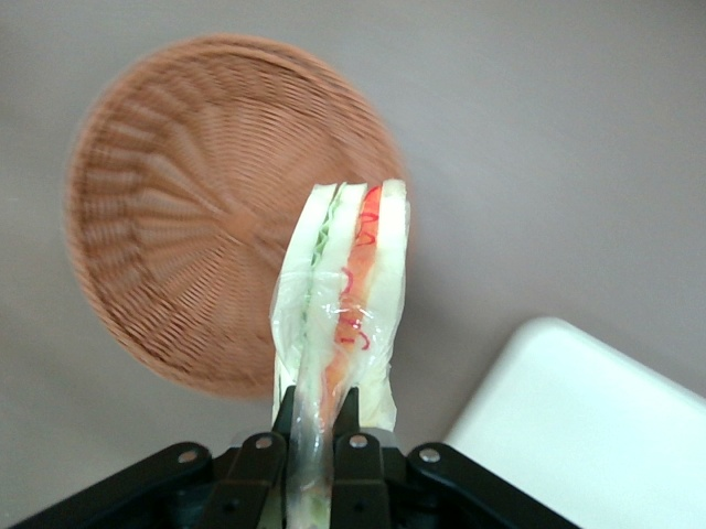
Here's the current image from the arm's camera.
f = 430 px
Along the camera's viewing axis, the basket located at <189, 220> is 393 mm out.
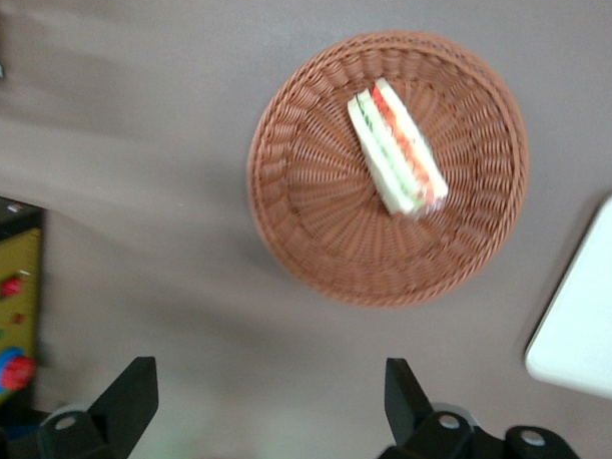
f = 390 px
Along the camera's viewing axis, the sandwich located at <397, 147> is 365 mm out.
